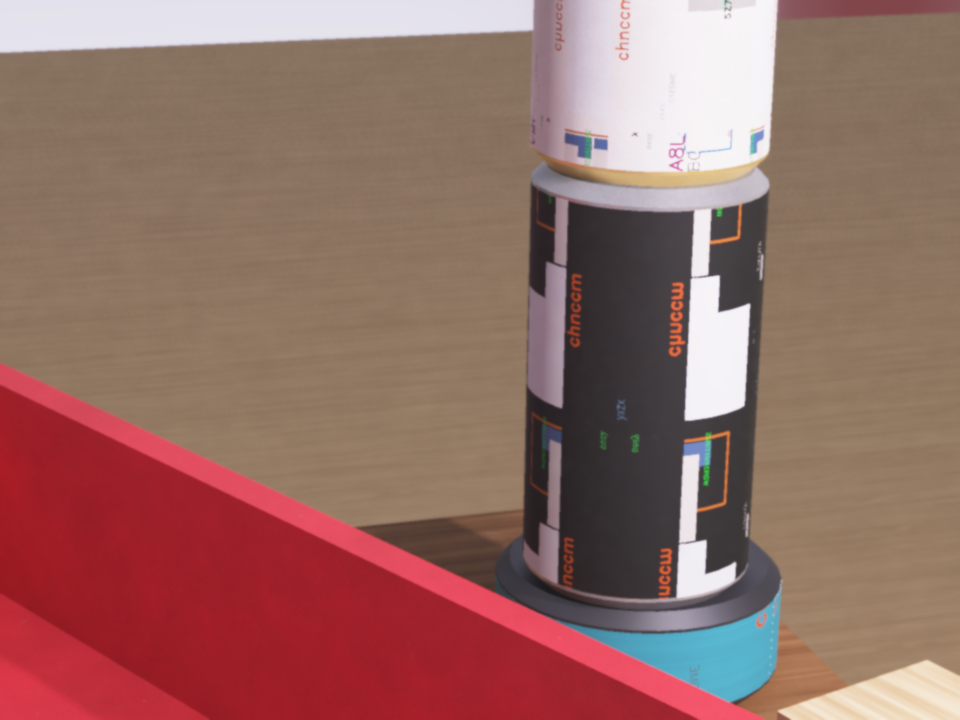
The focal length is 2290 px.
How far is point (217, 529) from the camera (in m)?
0.627
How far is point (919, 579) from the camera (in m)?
2.316
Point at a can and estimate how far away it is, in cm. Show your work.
Position in the image: (642, 386)
Opposite edges: (639, 609), (649, 186)
Size in pixels = √((649 - 639)² + (609 - 186)²) = 423 px
Real size ≈ 12.1 cm
Depth = focal length × real size / size in pixels = 2290 × 12.1 / 423 = 65.5 cm
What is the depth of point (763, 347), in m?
3.035
